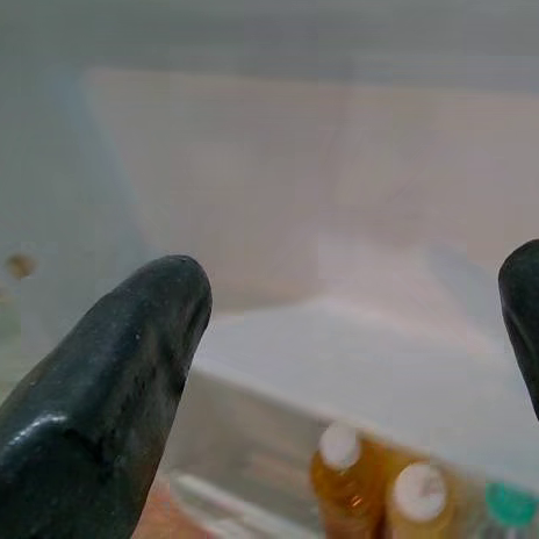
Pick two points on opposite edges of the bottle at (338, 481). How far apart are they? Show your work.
Physical size ≈ 5.9 cm
Opposite edges: (311, 481), (383, 481)
Size in pixels = 383 − 311 = 72 px
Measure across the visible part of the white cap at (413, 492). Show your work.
Physical size ≈ 4.0 cm
Opposite edges: (393, 492), (446, 492)
Size in pixels = 446 − 393 = 53 px
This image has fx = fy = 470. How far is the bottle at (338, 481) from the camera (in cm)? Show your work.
Depth = focal length × physical size / size in pixels = 470 × 5.9 / 72 = 38.5 cm
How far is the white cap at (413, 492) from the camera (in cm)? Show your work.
Depth = focal length × physical size / size in pixels = 470 × 4.0 / 53 = 35.5 cm
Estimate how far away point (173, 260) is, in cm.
9.4
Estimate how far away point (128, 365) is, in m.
0.065
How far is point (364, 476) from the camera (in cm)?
37.5
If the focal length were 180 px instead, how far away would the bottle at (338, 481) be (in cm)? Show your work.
Depth = focal length × physical size / size in pixels = 180 × 5.9 / 72 = 14.8 cm
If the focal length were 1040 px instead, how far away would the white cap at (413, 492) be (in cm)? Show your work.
Depth = focal length × physical size / size in pixels = 1040 × 4.0 / 53 = 78.5 cm
